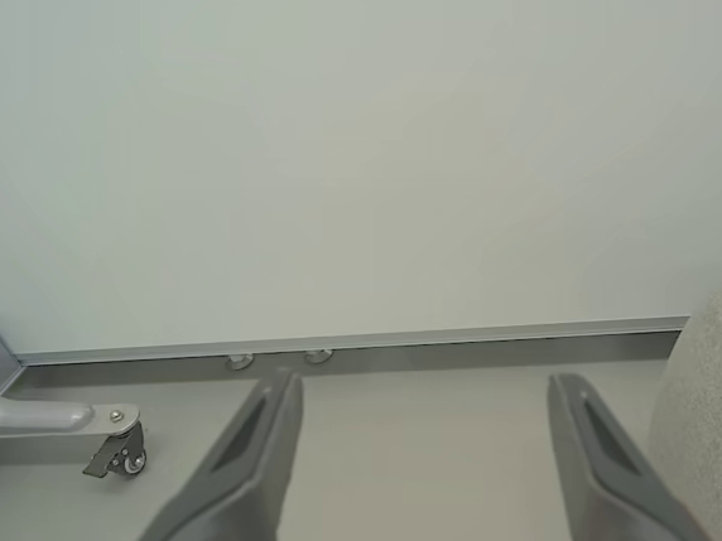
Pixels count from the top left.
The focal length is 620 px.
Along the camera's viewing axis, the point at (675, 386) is 373 mm out.
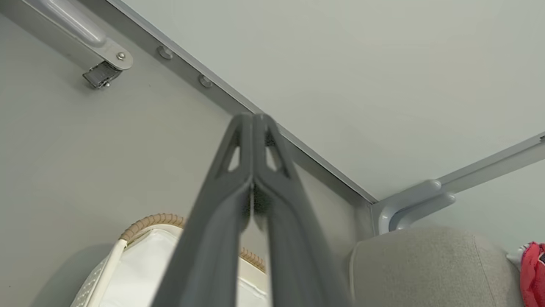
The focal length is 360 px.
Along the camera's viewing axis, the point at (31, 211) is 455 mm out.
